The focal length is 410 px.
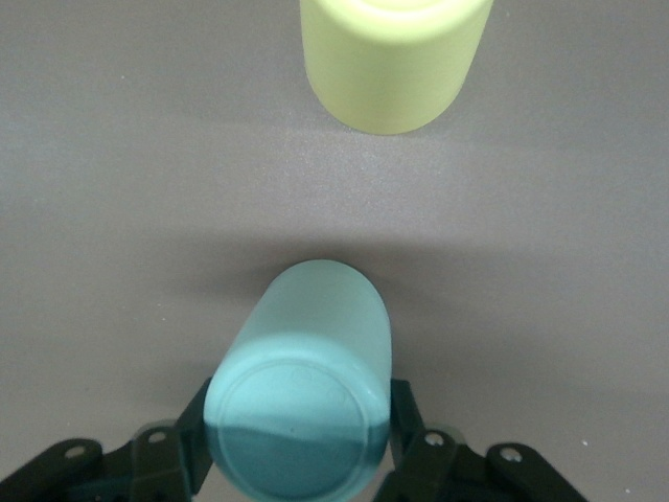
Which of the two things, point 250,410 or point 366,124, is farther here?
point 366,124

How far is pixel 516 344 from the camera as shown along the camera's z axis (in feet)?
0.638

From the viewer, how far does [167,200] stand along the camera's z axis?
0.198 meters

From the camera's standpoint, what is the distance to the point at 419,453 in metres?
0.107

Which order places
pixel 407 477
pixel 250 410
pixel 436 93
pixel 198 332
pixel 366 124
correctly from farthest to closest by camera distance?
pixel 198 332 > pixel 366 124 > pixel 436 93 > pixel 250 410 > pixel 407 477

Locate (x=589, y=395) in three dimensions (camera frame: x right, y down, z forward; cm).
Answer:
(12.2, 7.0, 19.5)

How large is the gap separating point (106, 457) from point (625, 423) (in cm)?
22.2

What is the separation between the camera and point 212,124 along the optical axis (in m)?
0.194

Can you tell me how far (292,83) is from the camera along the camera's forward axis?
0.190 m

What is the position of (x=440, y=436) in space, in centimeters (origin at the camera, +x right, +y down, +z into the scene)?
(2.9, 5.2, 11.3)

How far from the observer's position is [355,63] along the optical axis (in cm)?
12.8

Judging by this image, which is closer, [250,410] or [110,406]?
[250,410]

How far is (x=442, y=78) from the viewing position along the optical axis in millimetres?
143

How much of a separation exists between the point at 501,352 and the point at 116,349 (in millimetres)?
193

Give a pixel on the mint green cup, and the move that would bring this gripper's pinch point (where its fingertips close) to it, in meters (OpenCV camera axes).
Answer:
(303, 388), offset (0.001, -0.020, -0.047)

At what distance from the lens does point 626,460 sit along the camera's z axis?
0.644 ft

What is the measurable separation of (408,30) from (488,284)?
12.5 cm

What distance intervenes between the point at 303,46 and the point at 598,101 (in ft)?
0.444
